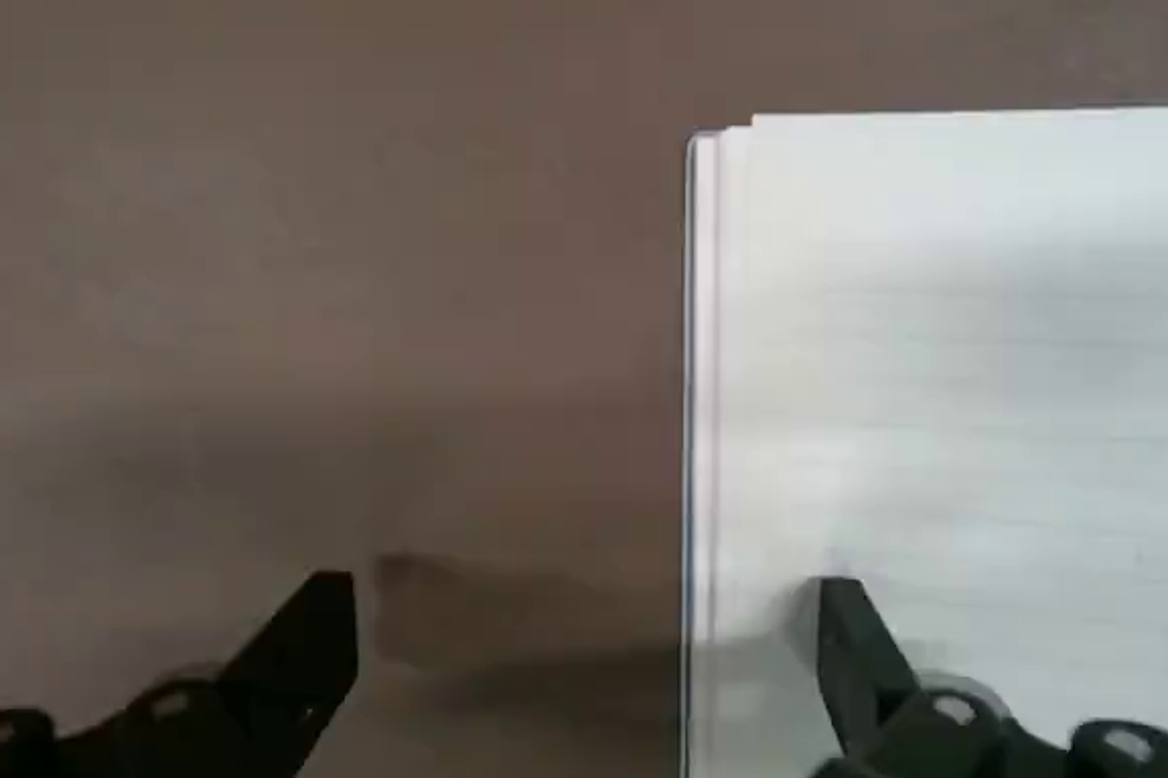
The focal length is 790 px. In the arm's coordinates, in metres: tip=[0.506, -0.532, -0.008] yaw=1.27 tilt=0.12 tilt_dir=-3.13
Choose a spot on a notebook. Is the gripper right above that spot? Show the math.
Notebook: pixel (982, 335)
Where the gripper would land: (590, 586)
Gap right in the picture ≈ 0.072 m
Gap up in the picture ≈ 0.049 m
Picture right, in the arm's axes = (cos(yaw), sin(yaw)) = (cos(1.27), sin(1.27)) = (0.296, 0.955)
Picture up, in the arm's axes = (-sin(yaw), cos(yaw)) = (-0.955, 0.296)
Move = gap right × picture right + gap up × picture up = 0.072 × (0.296, 0.955) + 0.049 × (-0.955, 0.296) = (-0.025, 0.083) m
Goal = tip + move = (0.506, -0.532) + (-0.025, 0.083) = (0.481, -0.449) m
Distance to move = √((-0.025)² + 0.083²) = 0.087 m
Lined up (within 0.02 m)? 0.087 ≥ 0.02, so no
